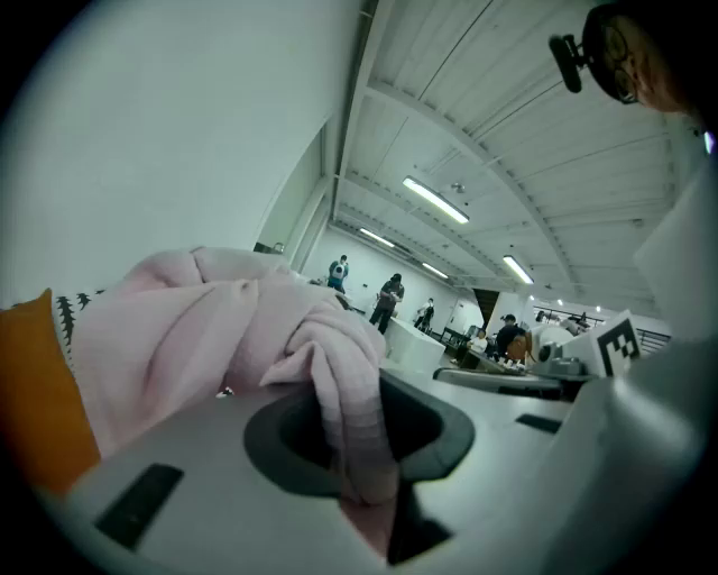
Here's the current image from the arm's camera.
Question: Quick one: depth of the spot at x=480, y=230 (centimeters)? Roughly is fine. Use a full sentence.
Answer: The depth of the spot at x=480, y=230 is 297cm.

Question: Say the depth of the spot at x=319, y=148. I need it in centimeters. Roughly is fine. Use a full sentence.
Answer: The range from the camera to the spot at x=319, y=148 is 196cm.

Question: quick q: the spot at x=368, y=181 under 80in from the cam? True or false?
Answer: false

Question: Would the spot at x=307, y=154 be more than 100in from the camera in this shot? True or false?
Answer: false

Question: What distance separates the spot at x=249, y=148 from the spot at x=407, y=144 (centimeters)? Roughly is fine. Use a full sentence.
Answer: The spot at x=407, y=144 lies at a distance from the spot at x=249, y=148 of about 212cm.

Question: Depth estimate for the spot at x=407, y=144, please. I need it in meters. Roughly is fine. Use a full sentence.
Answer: The spot at x=407, y=144 sits 1.83m from the camera.

